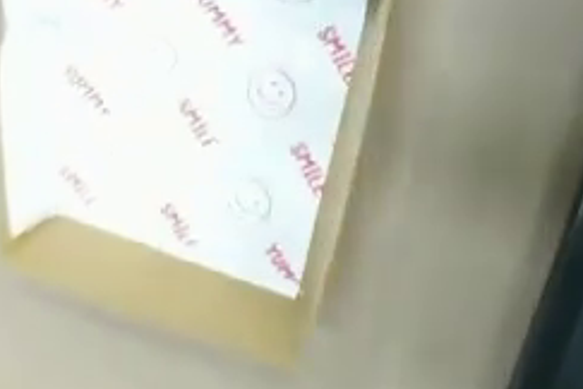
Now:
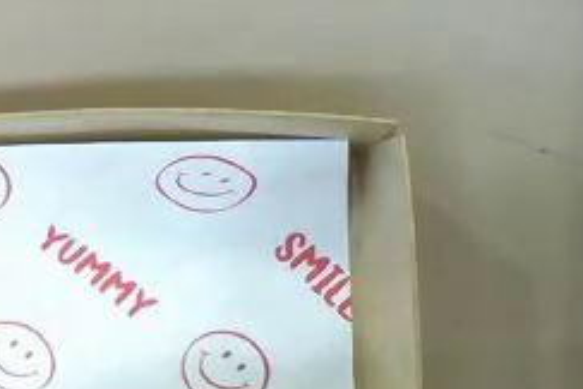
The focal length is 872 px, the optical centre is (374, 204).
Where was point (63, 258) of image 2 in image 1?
[201, 3]
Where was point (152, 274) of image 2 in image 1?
[247, 27]
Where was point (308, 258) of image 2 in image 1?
[334, 42]
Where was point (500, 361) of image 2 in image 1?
[423, 134]
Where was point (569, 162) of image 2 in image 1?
[492, 33]
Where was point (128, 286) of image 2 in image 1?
[231, 29]
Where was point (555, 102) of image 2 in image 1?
out of view
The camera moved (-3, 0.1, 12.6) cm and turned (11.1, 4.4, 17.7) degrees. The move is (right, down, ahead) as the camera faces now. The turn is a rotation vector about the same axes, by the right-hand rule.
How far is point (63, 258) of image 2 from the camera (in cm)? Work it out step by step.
Same point in image 1: (201, 3)
Lens distortion: too large to triangulate
Estimated depth ≈ 16.1 cm
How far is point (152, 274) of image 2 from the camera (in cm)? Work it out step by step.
Same point in image 1: (247, 27)
Lens distortion: too large to triangulate
Estimated depth ≈ 16.6 cm
